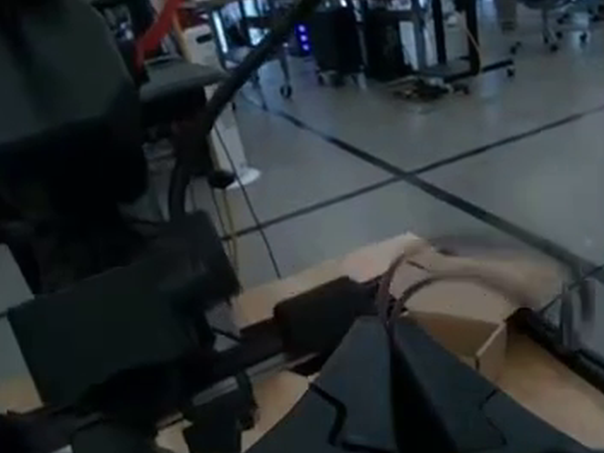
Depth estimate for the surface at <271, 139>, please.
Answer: Approx. 160.4 in.
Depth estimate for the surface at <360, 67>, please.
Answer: Approx. 195.5 in.
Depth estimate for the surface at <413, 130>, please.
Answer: Approx. 141.3 in.
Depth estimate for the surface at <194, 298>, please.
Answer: Approx. 6.7 in.
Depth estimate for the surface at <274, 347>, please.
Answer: Approx. 9.0 in.
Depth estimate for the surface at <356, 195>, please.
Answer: Approx. 112.9 in.
